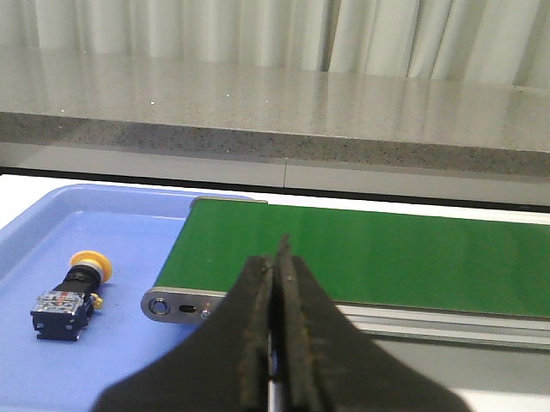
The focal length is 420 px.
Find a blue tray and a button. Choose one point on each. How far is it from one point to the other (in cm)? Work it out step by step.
Blue tray: pixel (51, 222), depth ≈ 49.0 cm
Button: pixel (72, 291), depth ≈ 35.2 cm
Difference in the image plane ≈ 10.1 cm
Depth difference = 49.0 − 35.2 = 13.8 cm
Distance = √(difference in the image plane² + depth difference²) = √(10.1² + 13.8²) = 17.1 cm
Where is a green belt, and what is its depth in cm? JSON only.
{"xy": [387, 257], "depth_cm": 36.9}
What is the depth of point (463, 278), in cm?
34.6
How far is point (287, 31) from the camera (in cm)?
113.8
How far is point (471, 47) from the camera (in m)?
1.165
